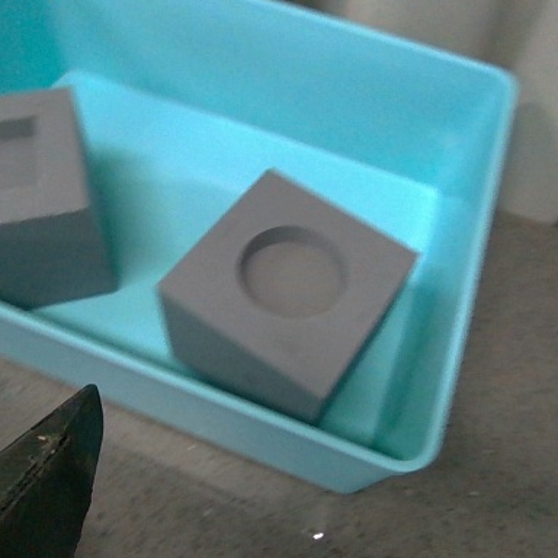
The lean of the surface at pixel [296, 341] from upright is 89 deg.
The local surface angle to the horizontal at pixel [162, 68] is 87 deg.
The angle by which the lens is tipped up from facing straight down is 32 deg.
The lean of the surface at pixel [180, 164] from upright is 89 deg.
